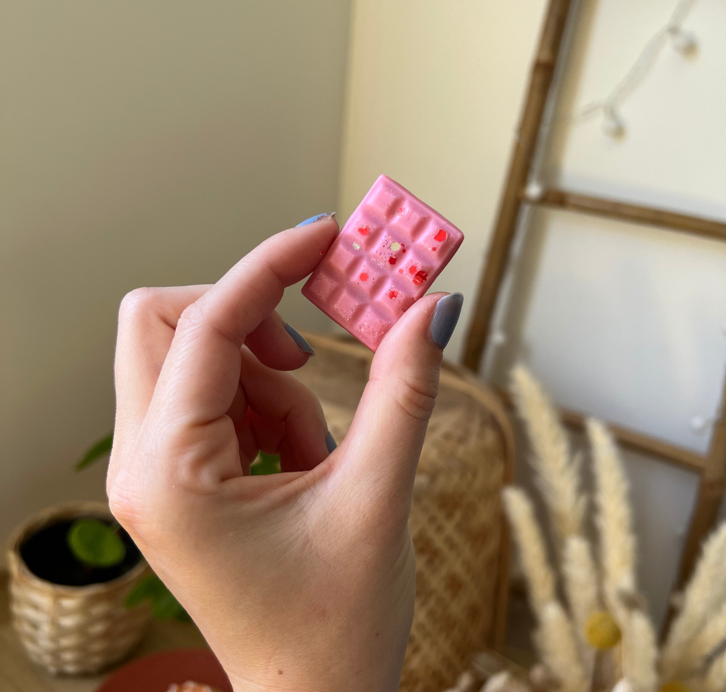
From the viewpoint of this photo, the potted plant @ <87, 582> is 90.1 centimetres away.
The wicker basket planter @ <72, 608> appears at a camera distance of 85.8 centimetres.
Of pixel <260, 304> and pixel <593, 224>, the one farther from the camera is pixel <593, 224>.
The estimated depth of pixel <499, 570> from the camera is 103.6 centimetres.
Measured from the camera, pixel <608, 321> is 106.0 centimetres away.
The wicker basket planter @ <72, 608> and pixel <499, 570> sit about 45.6 centimetres from each other.
